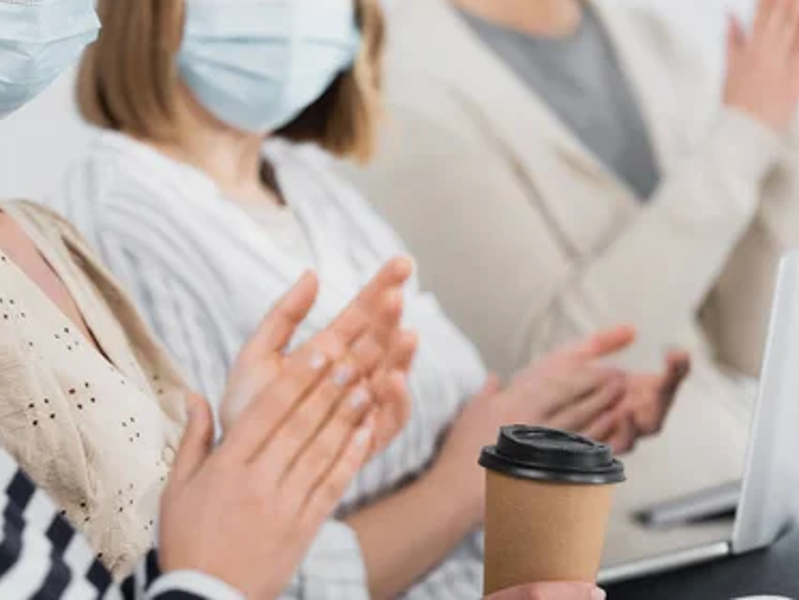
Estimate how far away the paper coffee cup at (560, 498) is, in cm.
169.7
